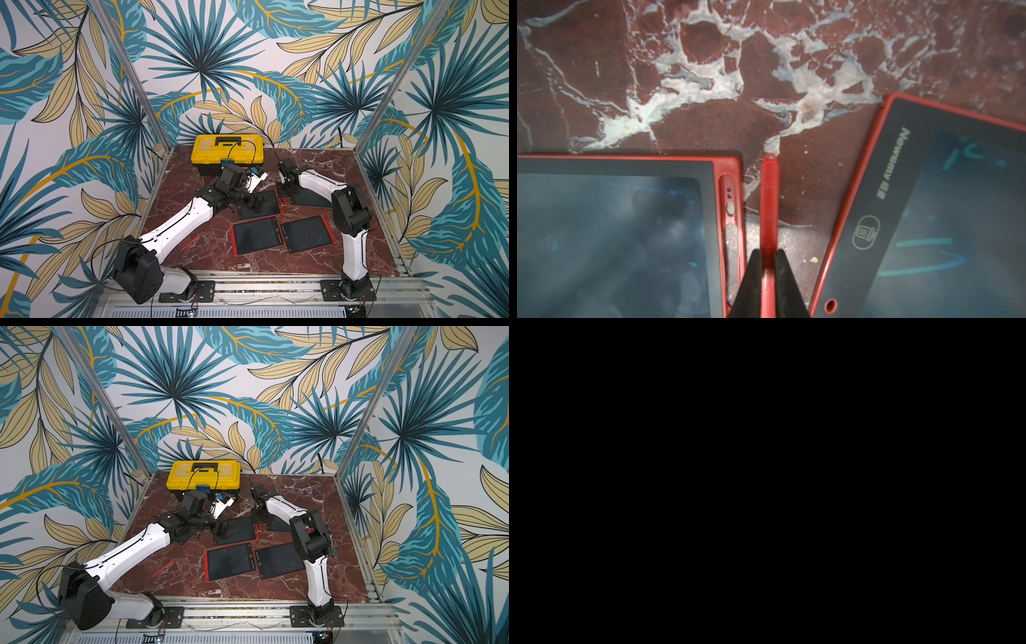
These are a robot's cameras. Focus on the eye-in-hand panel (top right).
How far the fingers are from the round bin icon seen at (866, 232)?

Approx. 5.8 centimeters.

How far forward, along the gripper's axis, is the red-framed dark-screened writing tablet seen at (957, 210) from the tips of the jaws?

Approx. 1.3 centimeters.

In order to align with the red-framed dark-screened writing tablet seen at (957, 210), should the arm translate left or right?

Right.

